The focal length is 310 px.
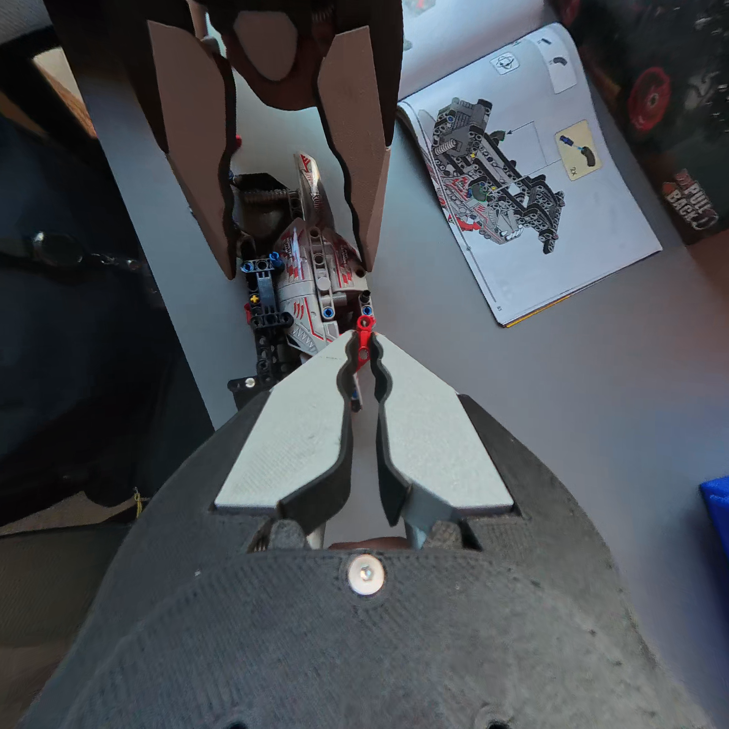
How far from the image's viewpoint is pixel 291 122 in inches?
9.50

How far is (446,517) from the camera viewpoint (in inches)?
2.50

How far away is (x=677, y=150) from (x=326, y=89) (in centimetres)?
23.4

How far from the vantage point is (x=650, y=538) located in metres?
0.218

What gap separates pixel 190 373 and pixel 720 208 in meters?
0.444

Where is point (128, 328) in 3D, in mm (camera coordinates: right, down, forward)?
(-218, -33, 283)

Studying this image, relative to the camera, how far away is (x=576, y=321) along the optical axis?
0.226 metres

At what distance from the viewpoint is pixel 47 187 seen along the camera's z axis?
24.6 centimetres

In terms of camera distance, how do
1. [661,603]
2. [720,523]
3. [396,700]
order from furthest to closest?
[661,603]
[720,523]
[396,700]

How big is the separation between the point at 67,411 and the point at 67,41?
11.95 inches

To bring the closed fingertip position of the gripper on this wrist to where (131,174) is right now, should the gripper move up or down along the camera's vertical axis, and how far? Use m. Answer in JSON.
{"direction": "up", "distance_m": 0.139}

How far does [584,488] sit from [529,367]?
0.095m

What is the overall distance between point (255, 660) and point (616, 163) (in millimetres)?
333

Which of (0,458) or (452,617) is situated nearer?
(452,617)

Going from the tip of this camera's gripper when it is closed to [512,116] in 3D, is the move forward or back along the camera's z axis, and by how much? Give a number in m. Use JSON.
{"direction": "forward", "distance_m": 0.068}

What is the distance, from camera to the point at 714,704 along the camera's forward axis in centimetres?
21.2

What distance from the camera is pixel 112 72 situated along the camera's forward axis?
24.9 cm

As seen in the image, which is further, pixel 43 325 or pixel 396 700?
pixel 43 325

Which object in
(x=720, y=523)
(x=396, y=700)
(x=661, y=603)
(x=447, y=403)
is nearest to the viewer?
(x=396, y=700)

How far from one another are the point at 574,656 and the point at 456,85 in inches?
11.84

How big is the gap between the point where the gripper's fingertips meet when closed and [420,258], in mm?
113

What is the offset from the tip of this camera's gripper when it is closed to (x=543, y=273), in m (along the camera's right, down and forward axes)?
(0.134, -0.054, 0.075)

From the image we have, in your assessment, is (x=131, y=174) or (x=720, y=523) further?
(x=131, y=174)

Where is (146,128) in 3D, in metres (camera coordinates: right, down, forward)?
(-0.175, -0.190, 0.246)

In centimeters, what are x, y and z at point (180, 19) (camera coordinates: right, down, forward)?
(-6.6, -12.4, 11.0)

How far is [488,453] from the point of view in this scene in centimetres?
7.6

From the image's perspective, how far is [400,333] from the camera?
232 millimetres
